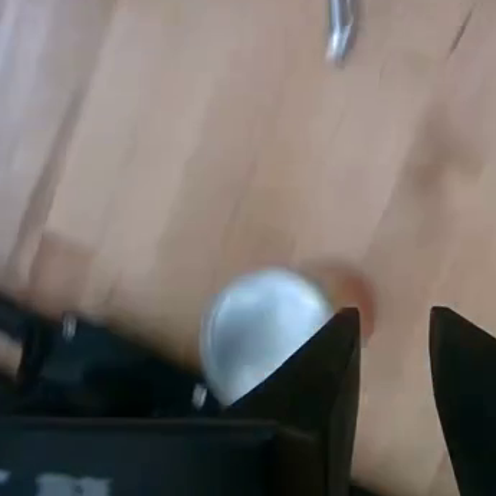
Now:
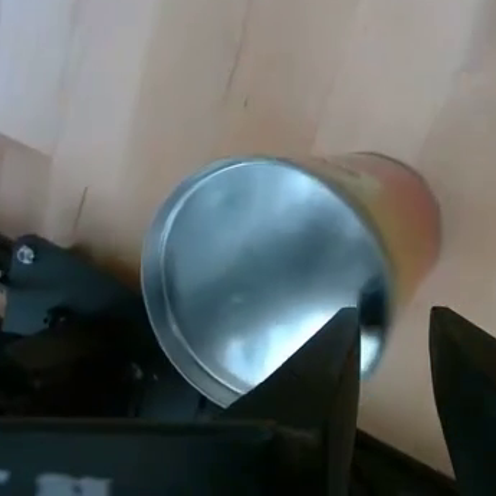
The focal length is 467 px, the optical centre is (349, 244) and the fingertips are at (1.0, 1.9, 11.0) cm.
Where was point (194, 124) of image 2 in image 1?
[209, 238]
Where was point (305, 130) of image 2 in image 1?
[286, 246]
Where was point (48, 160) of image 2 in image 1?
[90, 259]
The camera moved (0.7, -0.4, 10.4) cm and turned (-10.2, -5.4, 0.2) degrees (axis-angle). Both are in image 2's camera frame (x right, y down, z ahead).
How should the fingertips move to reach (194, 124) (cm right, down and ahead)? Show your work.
Match in image 1: (209, 238)
Lens distortion: small
Without the rotation = (209, 238) rotated by (10.2, 5.4, -0.2) degrees = (254, 155)
Parallax in x = 254 - 194 = 60 px
Pixels from centre = 254 - 349 = -95 px
Depth = (focal length · move right - pixels from centre · move ahead) / parallax = (467 · 0.7 - (-95) · 10.4) / 60 = (326.9 - (-988)) / 60 = 1314.9 / 60 = 21.9 cm
Right of the camera = (x - centre x) · depth / focal length = (194 - 349) · 21.9 / 467 = -7.3 cm
Down from the camera = (y - centre y) · depth / focal length = (124 - 244) · 21.9 / 467 = -5.6 cm
From the fingertips = (right, down, depth) - fingertips = (-7.3, -5.6, 21.9) - (1.0, 1.9, 11.0) = (-8.3, -7.5, 10.9) cm
Is that point where the fingertips would close? no
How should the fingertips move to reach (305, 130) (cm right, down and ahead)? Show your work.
Match in image 1: (286, 246)
Lens distortion: small
Without the rotation = (286, 246) rotated by (10.2, 5.4, -0.2) degrees = (330, 162)
Parallax in y = 162 - 130 = 32 px
Pixels from centre = 162 - 244 = -82 px
Depth = (focal length · move down - pixels from centre · move ahead) / parallax = (467 · (-0.4) - (-82) · 10.4) / 32 = (-186.8 - (-852.8)) / 32 = 666 / 32 = 20.8 cm
Right of the camera = (x - centre x) · depth / focal length = (305 - 349) · 20.8 / 467 = -2.0 cm
Down from the camera = (y - centre y) · depth / focal length = (130 - 244) · 20.8 / 467 = -5.1 cm
From the fingertips = (right, down, depth) - fingertips = (-2.0, -5.1, 20.8) - (1.0, 1.9, 11.0) = (-3.0, -7.0, 9.8) cm
Is that point where the fingertips would close? no
